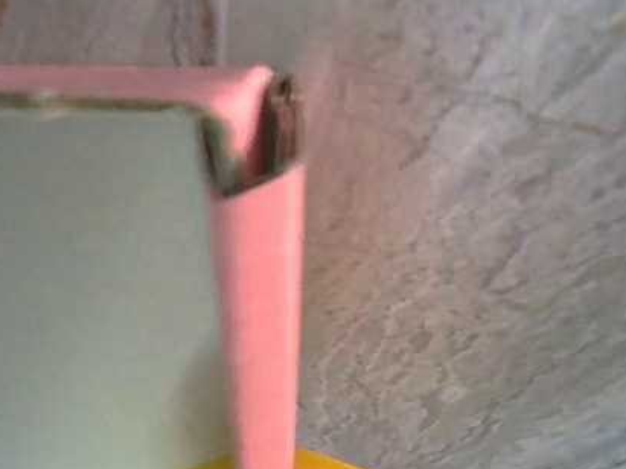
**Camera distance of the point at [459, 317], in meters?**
It's 0.091 m away.

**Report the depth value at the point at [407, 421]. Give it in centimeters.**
Maybe 11.1 cm.

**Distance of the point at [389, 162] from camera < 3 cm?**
No.

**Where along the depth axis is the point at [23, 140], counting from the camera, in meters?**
Somewhere near 0.070 m.

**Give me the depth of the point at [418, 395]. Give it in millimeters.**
Estimated at 105 mm.

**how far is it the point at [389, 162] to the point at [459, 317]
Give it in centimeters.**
Just about 3.1 cm.

